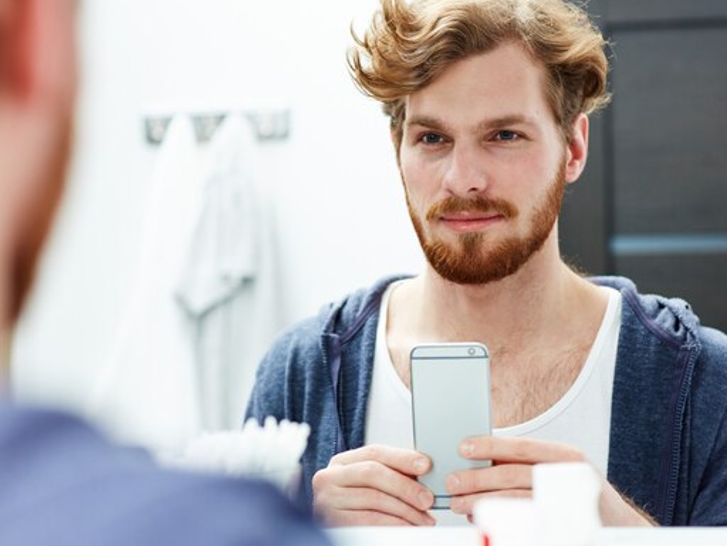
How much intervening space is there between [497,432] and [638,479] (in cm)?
16

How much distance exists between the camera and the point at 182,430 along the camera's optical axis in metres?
2.01

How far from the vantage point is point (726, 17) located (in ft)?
6.47

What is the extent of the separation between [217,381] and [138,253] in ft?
1.08

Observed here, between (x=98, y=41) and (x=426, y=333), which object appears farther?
(x=98, y=41)

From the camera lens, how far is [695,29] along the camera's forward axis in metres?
1.99

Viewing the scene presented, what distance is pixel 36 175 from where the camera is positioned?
28cm

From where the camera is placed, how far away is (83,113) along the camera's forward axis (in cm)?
31

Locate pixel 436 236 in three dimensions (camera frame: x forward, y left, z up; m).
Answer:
(1.31, -0.09, 0.04)

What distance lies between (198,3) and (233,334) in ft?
2.10

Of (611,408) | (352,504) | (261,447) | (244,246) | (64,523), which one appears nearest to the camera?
(64,523)

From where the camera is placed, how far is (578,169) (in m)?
1.44

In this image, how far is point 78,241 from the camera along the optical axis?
7.15ft

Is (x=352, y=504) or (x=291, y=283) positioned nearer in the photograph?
(x=352, y=504)

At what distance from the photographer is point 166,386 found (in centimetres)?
201

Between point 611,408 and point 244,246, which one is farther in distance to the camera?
point 244,246

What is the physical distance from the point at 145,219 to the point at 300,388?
0.82 meters

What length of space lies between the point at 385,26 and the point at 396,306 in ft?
1.15

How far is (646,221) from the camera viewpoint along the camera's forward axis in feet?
6.61

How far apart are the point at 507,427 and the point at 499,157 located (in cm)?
32

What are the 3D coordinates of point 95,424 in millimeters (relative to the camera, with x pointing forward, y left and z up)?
(257, 62, -35)

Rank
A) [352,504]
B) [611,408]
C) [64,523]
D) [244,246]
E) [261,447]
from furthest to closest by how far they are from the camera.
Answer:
[244,246]
[611,408]
[352,504]
[261,447]
[64,523]

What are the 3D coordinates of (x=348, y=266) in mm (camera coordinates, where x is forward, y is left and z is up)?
(2049, 27, 12)
